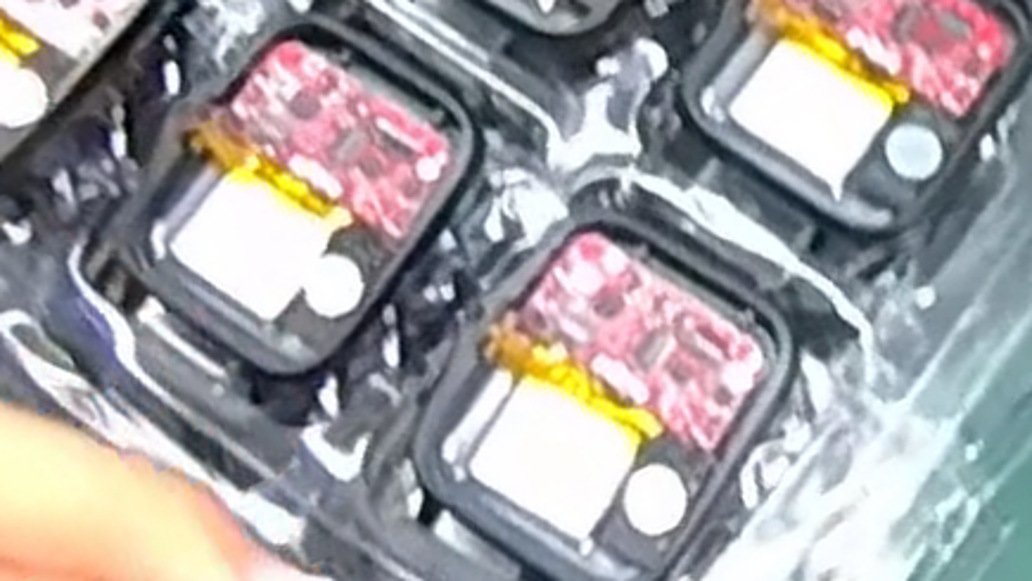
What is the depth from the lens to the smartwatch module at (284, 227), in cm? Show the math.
Edge pixels: (396, 71), (204, 339)
Physical size across the line of sight ≈ 4.3 cm
Size in pixels = √((396 - 204)² + (339 - 71)²) = 330 px
Focal length ≈ 1820 px
Depth = focal length × physical size / size in pixels = 1820 × 4.3 / 330 = 23.7 cm
